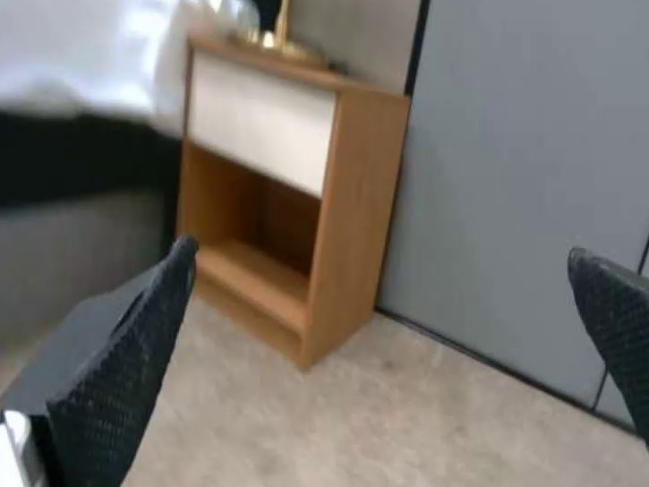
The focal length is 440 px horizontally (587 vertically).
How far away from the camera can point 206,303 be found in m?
1.021

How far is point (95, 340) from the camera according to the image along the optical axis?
0.289 feet

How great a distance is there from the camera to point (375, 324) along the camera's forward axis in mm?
1102

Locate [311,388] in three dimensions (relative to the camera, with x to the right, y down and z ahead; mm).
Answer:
(-25, 212, 842)

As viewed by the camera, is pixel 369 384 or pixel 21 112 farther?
pixel 369 384

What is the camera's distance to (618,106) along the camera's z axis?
854 millimetres

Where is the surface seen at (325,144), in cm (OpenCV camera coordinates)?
(0.3, -13.1, 78.3)

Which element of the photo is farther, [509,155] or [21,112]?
[509,155]

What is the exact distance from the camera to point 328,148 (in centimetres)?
78.1

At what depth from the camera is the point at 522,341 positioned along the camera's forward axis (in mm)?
1006

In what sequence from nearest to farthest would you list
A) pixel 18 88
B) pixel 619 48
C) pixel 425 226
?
pixel 18 88 < pixel 619 48 < pixel 425 226

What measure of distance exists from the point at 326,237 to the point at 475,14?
0.511 m

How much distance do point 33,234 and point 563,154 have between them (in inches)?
40.32

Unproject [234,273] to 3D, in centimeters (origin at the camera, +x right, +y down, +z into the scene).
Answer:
(-20.9, 5.4, 102.7)

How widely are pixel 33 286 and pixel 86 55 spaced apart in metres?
0.312

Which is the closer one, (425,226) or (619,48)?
(619,48)

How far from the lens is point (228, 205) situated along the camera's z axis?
1.122 m

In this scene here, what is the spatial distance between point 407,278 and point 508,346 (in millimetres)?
277

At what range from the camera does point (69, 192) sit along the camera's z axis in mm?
798

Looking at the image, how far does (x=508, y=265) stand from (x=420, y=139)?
0.307 metres

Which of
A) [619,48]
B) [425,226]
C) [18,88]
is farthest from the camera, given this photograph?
[425,226]

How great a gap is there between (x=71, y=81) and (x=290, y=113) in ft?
1.152

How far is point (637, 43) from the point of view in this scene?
82.6 centimetres
